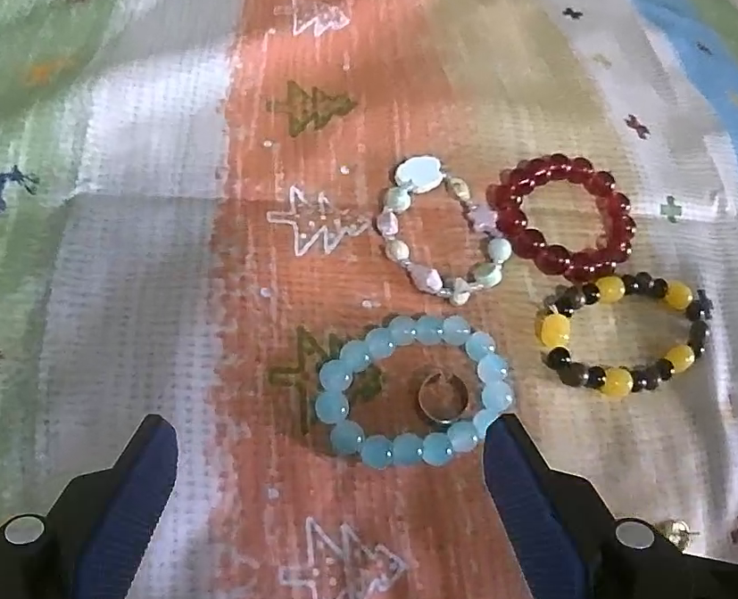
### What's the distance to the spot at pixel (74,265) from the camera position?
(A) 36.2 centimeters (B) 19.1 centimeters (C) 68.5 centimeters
B

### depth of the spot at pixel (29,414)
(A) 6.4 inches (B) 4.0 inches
A

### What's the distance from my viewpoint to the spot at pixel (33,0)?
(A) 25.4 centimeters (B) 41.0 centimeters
A

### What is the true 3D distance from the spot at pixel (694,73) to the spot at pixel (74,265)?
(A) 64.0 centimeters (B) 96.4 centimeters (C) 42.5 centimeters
C

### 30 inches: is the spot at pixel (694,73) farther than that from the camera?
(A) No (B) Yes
A

